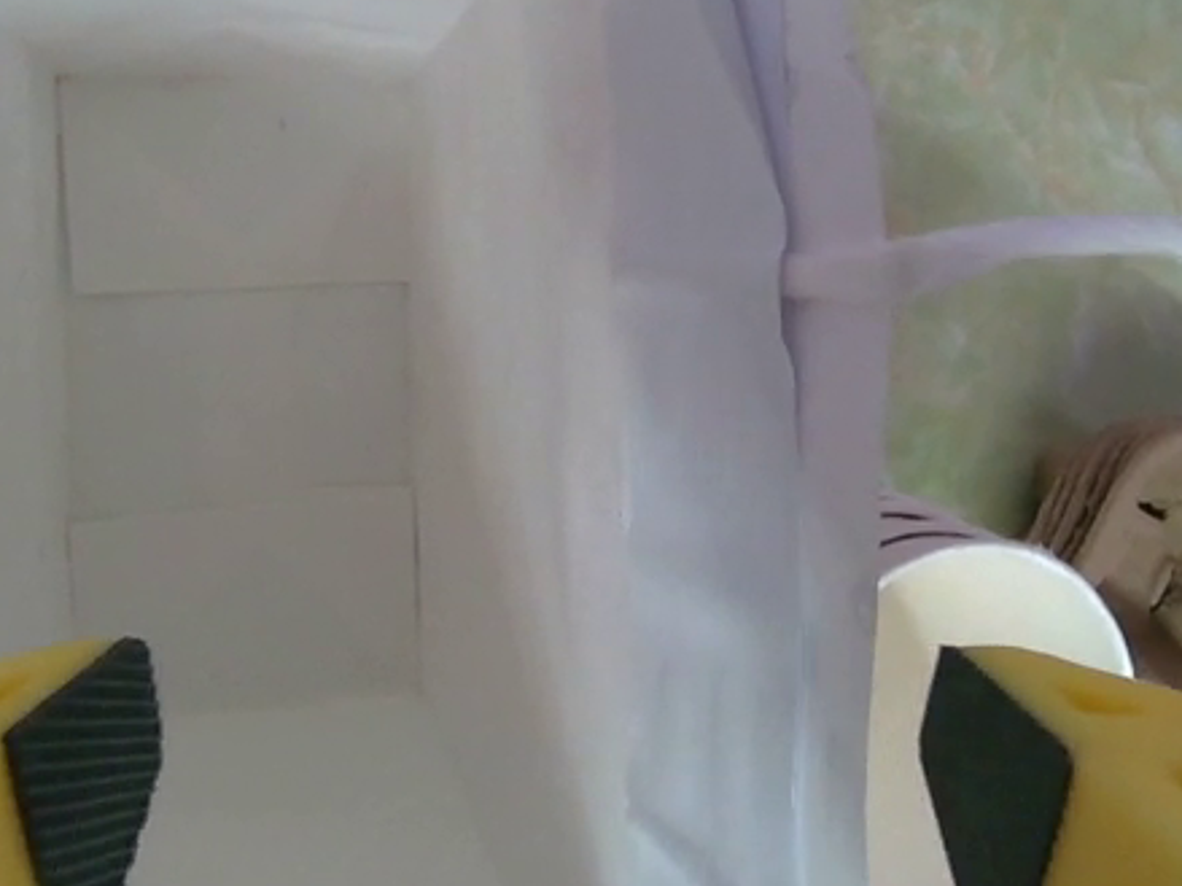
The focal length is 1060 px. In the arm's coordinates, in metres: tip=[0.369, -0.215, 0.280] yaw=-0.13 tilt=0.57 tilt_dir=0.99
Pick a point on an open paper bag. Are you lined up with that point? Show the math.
Open paper bag: at (246, 356)
Spot straight below the gripper: (326, 386)
Gap right in the image ≈ -0.025 m
Gap up in the image ≈ 0.010 m
Image right, in the arm's axes = (cos(yaw), sin(yaw)) = (cos(-0.13), sin(-0.13)) = (0.992, -0.130)
Image up, in the arm's axes = (-sin(yaw), cos(yaw)) = (0.130, 0.992)
Move = gap right × image right + gap up × image up = -0.025 × (0.992, -0.130) + 0.010 × (0.130, 0.992) = (-0.024, 0.013) m
Target = tip + move = (0.369, -0.215) + (-0.024, 0.013) = (0.345, -0.202) m
Distance to move = √((-0.024)² + 0.013²) = 0.027 m
Lined up (within 0.02 m)? 0.027 ≥ 0.02, so no
